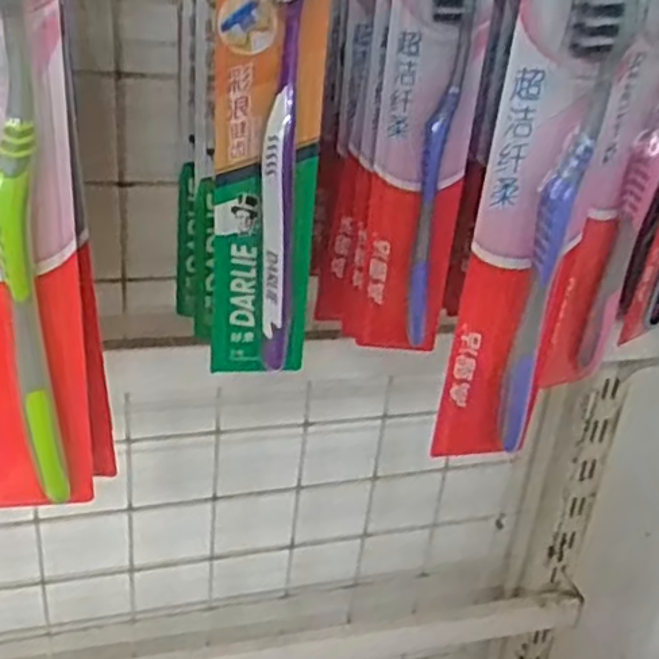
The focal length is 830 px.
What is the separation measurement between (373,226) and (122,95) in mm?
224

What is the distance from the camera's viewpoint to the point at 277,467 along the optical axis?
66.4 centimetres

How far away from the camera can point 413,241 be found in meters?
0.398

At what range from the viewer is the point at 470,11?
343 mm

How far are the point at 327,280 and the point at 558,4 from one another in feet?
0.723

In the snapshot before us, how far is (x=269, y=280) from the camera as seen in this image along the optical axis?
14.18 inches

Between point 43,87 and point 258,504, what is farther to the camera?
point 258,504

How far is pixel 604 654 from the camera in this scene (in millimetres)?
952

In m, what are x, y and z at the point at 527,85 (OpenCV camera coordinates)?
(0.062, -0.077, 0.264)

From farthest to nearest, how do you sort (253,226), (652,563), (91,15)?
(652,563)
(91,15)
(253,226)

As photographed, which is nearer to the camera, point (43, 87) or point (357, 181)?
point (43, 87)

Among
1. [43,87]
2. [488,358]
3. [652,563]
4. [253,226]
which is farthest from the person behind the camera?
[652,563]

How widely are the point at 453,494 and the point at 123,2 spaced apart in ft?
1.605

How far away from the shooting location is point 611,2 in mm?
243

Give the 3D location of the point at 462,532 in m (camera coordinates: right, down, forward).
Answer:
(0.123, 0.189, 0.756)

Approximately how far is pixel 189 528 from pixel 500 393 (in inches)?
17.49

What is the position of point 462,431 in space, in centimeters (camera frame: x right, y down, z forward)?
(5.4, 4.2, 33.3)

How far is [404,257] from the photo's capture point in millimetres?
404

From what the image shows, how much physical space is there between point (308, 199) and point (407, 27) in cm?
8.5

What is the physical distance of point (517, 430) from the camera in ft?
1.062

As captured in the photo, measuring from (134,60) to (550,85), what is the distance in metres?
0.327

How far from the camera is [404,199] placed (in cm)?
39.0

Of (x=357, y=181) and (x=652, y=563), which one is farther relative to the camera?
(x=652, y=563)
